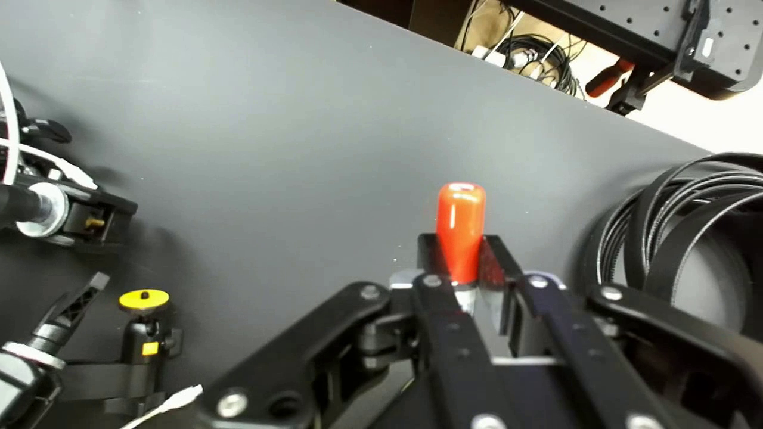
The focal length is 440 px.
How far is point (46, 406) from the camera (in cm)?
27.3
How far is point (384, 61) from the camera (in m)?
0.42
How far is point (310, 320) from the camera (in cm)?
10.8
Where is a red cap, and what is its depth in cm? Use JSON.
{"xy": [462, 195], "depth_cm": 16.3}
